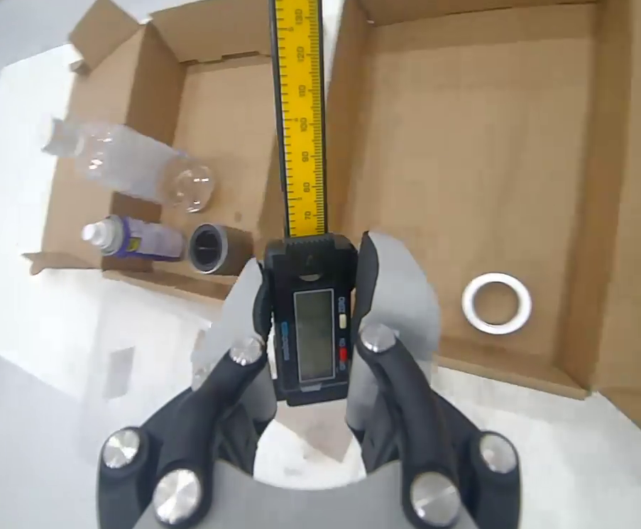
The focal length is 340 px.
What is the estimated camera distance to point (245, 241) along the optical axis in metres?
0.349

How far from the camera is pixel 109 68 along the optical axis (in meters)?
0.460

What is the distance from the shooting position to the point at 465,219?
0.989 ft

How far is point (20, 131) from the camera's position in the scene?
0.630 metres

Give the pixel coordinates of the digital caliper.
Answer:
(301, 141)

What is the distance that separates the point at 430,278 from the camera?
12.16 inches

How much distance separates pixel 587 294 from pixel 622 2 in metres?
0.208

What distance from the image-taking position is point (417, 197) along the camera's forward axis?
1.048ft

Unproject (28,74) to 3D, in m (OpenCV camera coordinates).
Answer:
(-0.593, -0.387, 0.640)

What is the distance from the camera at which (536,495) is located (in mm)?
264

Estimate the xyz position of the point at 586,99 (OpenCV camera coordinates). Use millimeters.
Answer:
(216, -134, 270)

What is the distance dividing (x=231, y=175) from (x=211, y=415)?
37.3cm

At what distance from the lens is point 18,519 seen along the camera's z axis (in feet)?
5.613

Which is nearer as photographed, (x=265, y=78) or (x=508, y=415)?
(x=508, y=415)

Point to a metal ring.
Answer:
(468,306)

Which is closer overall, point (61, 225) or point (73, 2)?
point (61, 225)

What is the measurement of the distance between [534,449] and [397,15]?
40.9 centimetres

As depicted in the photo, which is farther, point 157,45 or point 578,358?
point 157,45

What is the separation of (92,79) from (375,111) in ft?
1.523
